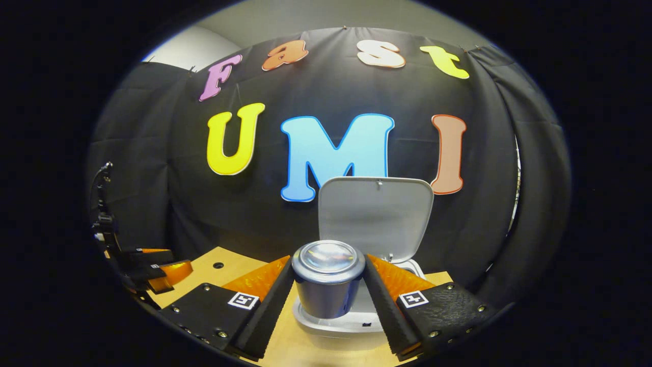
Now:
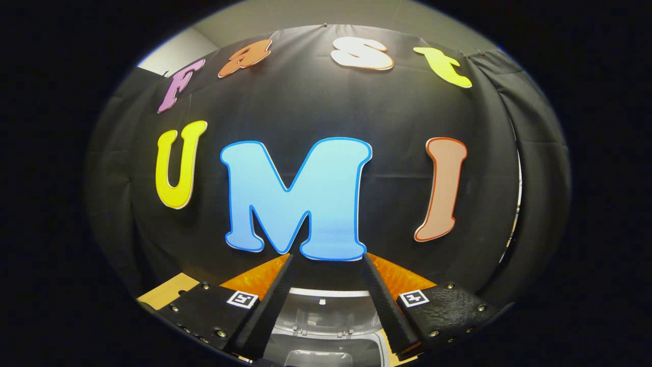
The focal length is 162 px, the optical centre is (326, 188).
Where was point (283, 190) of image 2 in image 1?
[333, 149]
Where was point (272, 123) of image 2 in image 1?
[321, 104]
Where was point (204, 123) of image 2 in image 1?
[261, 105]
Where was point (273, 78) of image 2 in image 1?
[315, 73]
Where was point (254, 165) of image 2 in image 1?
[310, 132]
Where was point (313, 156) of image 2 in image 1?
[354, 125]
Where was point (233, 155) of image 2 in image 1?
[292, 126]
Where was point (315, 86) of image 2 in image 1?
[349, 79]
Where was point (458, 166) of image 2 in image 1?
[459, 136]
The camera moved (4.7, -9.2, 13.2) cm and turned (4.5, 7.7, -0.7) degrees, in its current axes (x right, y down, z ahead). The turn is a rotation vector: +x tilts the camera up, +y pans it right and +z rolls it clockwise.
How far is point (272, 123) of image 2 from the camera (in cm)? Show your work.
Match in image 1: (321, 104)
Lens distortion: too large to triangulate
Depth ≈ 31.4 cm
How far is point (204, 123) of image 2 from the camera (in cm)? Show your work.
Match in image 1: (261, 105)
Lens distortion: too large to triangulate
Depth ≈ 31.5 cm
